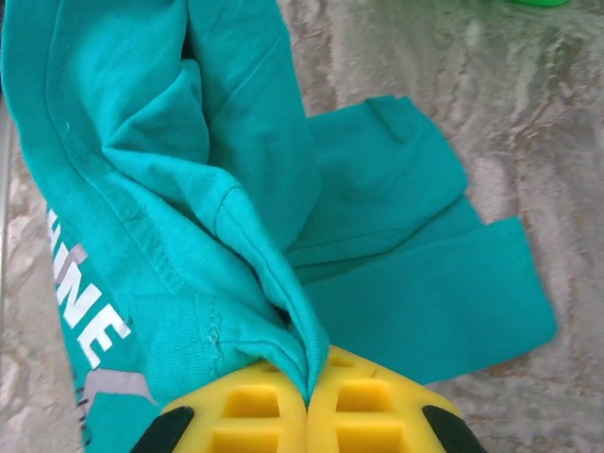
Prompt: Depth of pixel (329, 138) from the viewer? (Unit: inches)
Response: 12.0 in

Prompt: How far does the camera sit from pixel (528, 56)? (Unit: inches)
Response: 13.0 in

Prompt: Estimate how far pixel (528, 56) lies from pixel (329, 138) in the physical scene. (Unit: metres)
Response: 0.201 m

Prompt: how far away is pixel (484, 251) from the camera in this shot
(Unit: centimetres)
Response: 26.0 cm

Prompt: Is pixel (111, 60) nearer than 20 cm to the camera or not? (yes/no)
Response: Yes

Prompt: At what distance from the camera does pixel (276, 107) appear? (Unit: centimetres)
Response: 18.0 cm

